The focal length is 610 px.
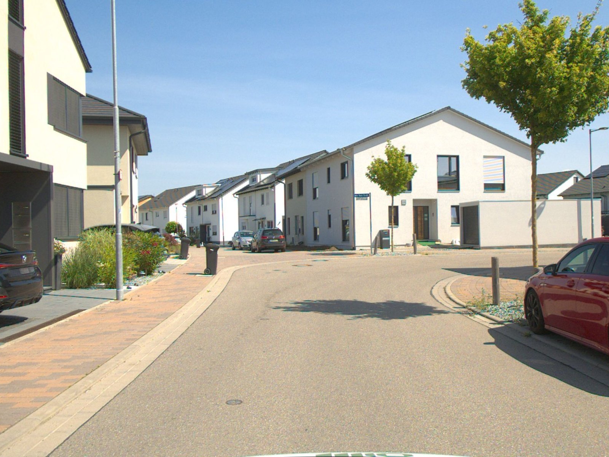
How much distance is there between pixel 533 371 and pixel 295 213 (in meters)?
46.0

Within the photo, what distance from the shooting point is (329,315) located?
1110 centimetres

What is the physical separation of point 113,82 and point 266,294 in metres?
5.54

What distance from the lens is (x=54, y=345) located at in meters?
8.07

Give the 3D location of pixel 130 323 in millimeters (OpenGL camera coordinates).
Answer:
(-2726, -1428, -9795)

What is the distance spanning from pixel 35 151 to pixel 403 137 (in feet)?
85.6

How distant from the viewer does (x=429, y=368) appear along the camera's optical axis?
269 inches

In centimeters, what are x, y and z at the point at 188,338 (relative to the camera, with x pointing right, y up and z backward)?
(-162, -147, -867)

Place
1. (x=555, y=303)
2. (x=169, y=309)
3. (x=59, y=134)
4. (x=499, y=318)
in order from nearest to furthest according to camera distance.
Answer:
(x=555, y=303), (x=499, y=318), (x=169, y=309), (x=59, y=134)

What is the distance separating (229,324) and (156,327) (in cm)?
117

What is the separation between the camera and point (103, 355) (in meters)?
7.41

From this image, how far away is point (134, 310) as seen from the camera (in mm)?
11485

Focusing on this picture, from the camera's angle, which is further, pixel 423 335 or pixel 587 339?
pixel 423 335

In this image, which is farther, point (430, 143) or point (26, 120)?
point (430, 143)

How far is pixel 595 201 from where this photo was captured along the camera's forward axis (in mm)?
34955

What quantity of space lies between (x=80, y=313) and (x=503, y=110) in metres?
8.41

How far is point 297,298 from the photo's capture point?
44.8ft

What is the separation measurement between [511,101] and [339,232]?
98.2 feet

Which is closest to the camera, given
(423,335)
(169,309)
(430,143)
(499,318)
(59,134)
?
(423,335)

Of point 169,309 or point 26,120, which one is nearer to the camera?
point 169,309

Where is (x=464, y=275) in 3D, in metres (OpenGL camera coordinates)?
(5.24, -1.46, -19.90)

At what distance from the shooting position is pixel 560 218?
114ft

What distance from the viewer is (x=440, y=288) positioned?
15.8 meters
